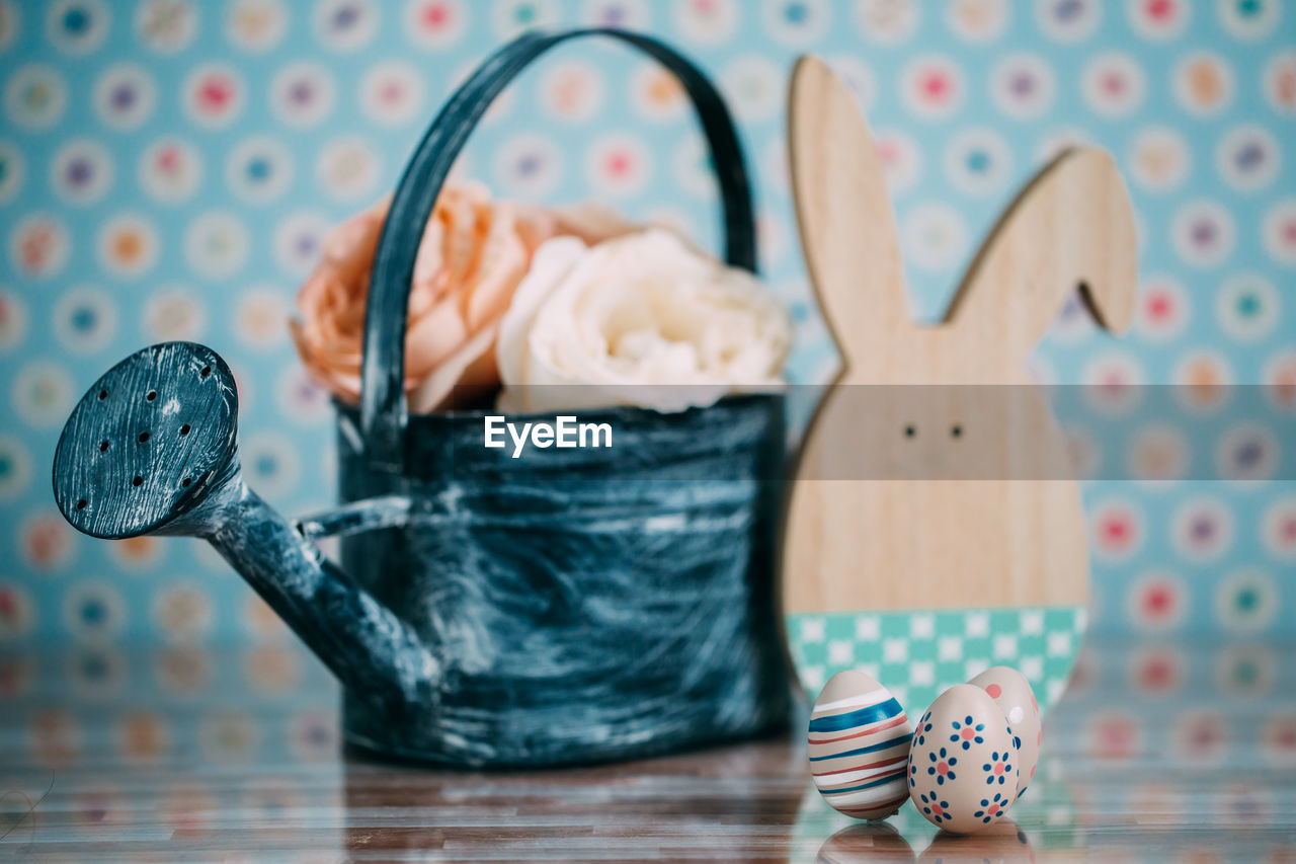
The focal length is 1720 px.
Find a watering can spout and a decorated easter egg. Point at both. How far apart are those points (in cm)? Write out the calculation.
Watering can spout: at (207, 495), depth ≈ 45.4 cm
Decorated easter egg: at (860, 747), depth ≈ 46.8 cm
Gap in the image plane ≈ 18.8 cm
Depth gap = 46.8 - 45.4 = 1.4 cm
Straight-line distance = sqrt(gap in the image plane^2 + depth gap^2) = sqrt(18.8^2 + 1.4^2) = 18.9 cm
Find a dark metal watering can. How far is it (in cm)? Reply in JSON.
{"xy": [478, 530], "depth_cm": 52.2}
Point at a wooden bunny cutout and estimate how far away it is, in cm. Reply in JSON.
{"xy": [958, 420], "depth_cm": 55.6}
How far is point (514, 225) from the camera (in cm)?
56.3
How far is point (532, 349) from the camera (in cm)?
51.7
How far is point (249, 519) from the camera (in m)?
0.475
